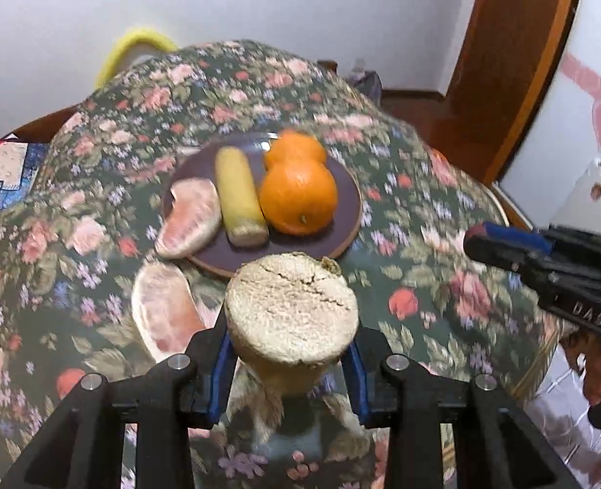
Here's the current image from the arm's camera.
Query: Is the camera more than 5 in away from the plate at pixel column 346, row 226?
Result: Yes
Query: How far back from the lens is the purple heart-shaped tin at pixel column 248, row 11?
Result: Not in view
